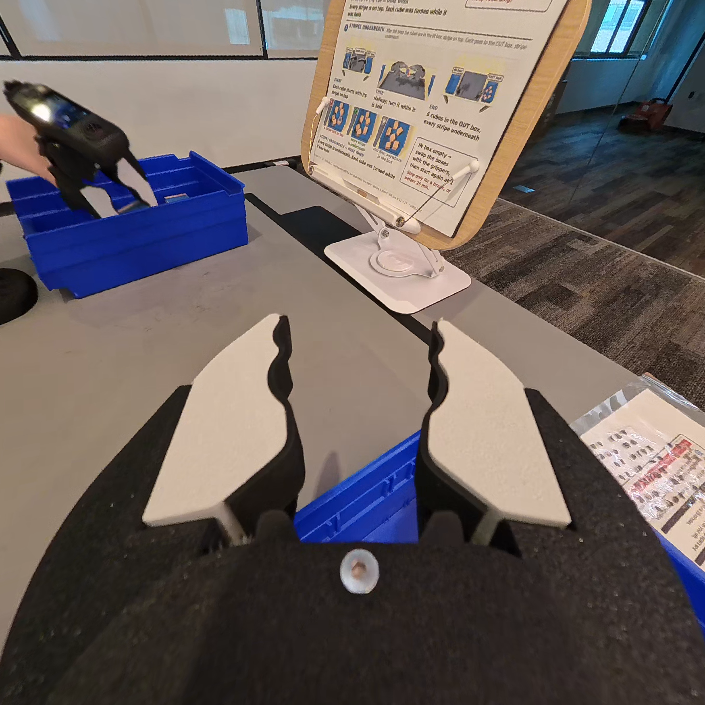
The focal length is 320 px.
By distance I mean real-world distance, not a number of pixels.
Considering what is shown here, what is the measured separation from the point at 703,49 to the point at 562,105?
1.610m

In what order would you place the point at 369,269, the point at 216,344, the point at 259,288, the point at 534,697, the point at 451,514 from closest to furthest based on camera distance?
the point at 534,697, the point at 451,514, the point at 216,344, the point at 259,288, the point at 369,269

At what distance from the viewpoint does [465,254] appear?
200.2 cm

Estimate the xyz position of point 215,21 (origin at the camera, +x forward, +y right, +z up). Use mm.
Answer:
(2267, -960, 2351)

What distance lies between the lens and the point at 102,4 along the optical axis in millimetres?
1945

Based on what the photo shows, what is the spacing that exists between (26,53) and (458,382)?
3.148 meters

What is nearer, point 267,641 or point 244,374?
point 267,641

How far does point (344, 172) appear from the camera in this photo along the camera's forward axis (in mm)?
428

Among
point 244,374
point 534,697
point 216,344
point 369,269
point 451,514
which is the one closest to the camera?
point 534,697

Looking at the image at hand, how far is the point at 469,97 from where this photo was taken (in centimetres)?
29.7

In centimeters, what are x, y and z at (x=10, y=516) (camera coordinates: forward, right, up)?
(27.8, -27.9, -13.3)

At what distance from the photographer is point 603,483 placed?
0.065m

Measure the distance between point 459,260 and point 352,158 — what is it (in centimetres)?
170.0

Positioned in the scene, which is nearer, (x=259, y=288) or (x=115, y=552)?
(x=115, y=552)

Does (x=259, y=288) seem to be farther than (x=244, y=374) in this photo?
Yes

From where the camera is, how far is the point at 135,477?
0.220 ft

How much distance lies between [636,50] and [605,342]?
6.392 metres

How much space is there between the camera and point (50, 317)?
44.3 centimetres

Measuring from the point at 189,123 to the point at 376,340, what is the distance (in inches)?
116.13

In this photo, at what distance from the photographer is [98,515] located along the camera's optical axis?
0.200 ft

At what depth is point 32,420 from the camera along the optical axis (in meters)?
0.339

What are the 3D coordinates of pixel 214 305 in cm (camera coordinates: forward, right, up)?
(46.8, -19.6, 6.9)

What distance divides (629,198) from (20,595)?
4.051 meters
